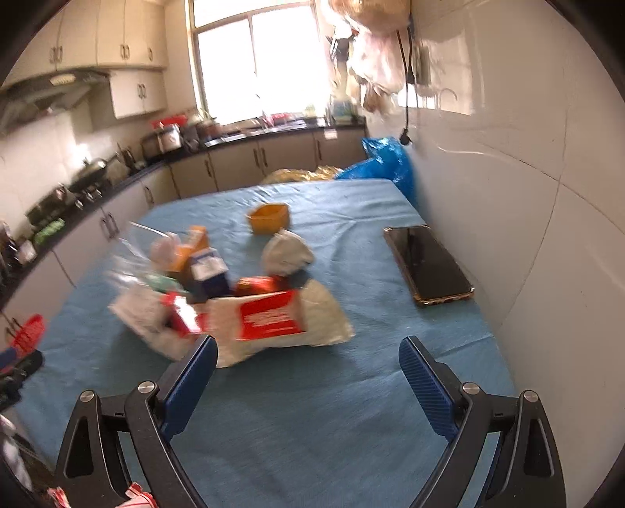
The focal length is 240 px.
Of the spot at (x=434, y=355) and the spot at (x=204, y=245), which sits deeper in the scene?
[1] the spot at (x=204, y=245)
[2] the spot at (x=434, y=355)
[1]
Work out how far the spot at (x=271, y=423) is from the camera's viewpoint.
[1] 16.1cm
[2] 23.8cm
[1]
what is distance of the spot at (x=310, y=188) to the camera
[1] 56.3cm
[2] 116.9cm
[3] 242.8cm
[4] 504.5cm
[1]
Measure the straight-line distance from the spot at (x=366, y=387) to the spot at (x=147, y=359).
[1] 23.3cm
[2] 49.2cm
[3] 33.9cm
[1]
